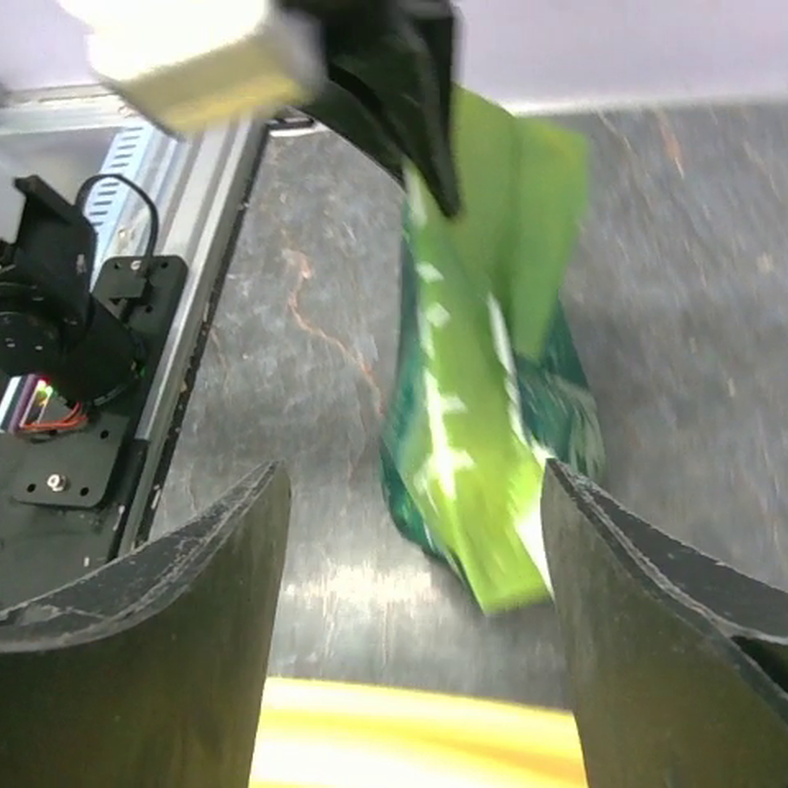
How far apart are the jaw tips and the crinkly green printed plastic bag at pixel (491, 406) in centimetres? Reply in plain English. 8.0cm from the fingertips.
